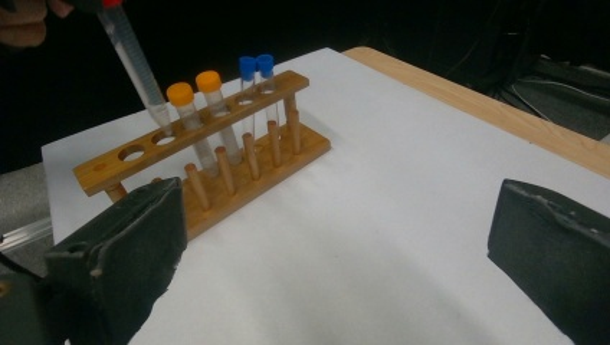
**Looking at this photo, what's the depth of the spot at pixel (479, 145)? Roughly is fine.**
It's about 15 inches away.

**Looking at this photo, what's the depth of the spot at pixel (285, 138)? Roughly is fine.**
It's about 15 inches away.

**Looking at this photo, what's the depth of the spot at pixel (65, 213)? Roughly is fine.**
It's about 13 inches away.

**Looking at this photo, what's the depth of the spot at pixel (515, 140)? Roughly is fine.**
It's about 15 inches away.

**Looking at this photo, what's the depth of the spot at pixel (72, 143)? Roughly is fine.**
It's about 17 inches away.

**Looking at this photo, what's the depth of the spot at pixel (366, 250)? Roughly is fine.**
It's about 11 inches away.

